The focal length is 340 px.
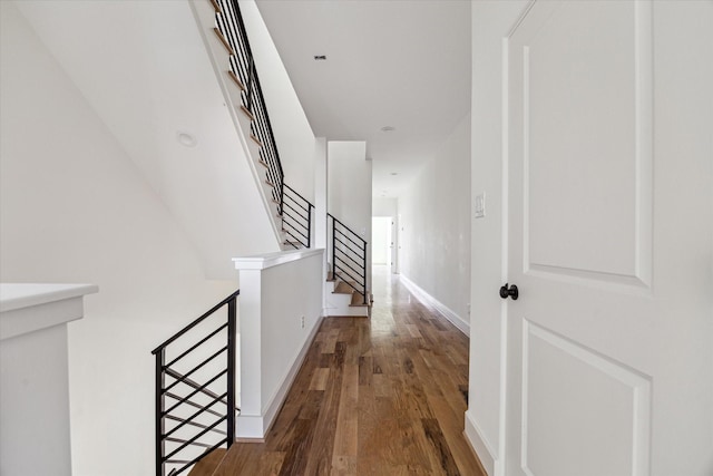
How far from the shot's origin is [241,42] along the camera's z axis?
116 inches

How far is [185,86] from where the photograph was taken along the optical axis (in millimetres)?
2289

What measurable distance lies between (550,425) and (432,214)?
490 cm

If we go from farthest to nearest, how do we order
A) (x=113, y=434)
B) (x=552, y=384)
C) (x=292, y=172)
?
(x=292, y=172) > (x=113, y=434) > (x=552, y=384)

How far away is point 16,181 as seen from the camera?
90.4 inches

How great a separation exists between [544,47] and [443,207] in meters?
3.96

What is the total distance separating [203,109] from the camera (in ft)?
7.94

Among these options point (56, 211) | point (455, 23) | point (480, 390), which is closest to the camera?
point (480, 390)

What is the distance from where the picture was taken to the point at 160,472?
1909mm

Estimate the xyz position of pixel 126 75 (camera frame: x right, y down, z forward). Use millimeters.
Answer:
(-1597, -1129, 2326)

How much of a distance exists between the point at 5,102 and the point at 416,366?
3.47 m

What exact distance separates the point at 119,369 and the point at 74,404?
0.45 meters

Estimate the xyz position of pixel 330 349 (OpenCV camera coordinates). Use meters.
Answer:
(-0.26, 1.10, 3.32)

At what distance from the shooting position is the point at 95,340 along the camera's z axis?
3.30 meters

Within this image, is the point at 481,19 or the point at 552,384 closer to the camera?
the point at 552,384

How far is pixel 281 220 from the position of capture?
13.7ft

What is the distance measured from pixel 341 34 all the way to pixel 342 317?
11.4ft

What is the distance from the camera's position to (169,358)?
427cm

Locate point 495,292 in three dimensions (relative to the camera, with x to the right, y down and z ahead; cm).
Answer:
(62, 24, 149)

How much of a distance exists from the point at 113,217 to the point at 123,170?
18.3 inches

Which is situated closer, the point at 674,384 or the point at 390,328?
the point at 674,384

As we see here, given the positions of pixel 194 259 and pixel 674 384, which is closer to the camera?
pixel 674 384

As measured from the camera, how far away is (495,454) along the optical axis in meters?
1.43
